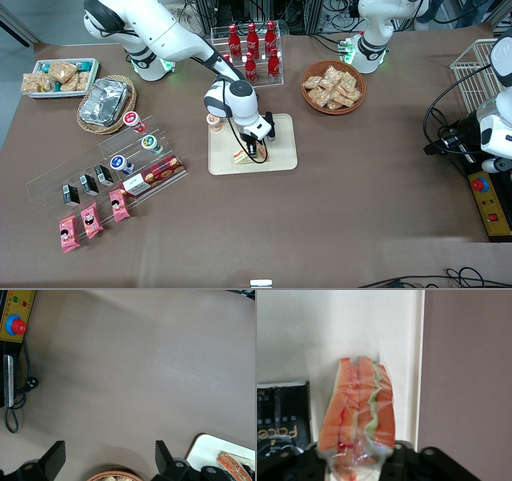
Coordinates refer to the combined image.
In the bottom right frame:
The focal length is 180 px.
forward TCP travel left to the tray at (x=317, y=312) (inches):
1.6
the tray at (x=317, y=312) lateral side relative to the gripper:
left
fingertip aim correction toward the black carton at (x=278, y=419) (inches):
left 3.0, then up 0.3
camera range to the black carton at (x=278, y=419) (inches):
6.2
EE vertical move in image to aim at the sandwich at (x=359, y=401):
up
